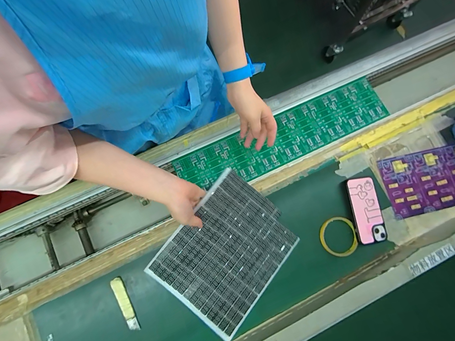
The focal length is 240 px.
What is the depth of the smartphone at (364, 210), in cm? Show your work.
Edge pixels: (358, 177), (374, 243)
Physical span across the line of sight ≈ 15.1 cm
Span in pixels = √((374 − 358)² + (243 − 177)²) = 68 px
Distance = focal length × physical span ÷ span in pixels = 240 × 15.1 ÷ 68 = 53.3 cm
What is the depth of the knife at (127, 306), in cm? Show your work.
Edge pixels: (114, 278), (136, 330)
Physical span across the line of sight ≈ 11.6 cm
Span in pixels = √((136 − 114)² + (330 − 278)²) = 56 px
Distance = focal length × physical span ÷ span in pixels = 240 × 11.6 ÷ 56 = 49.7 cm
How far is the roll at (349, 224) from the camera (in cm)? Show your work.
Edge pixels: (339, 216), (339, 257)
Physical span across the line of sight ≈ 9.1 cm
Span in pixels = 257 − 216 = 41 px
Distance = focal length × physical span ÷ span in pixels = 240 × 9.1 ÷ 41 = 53.3 cm
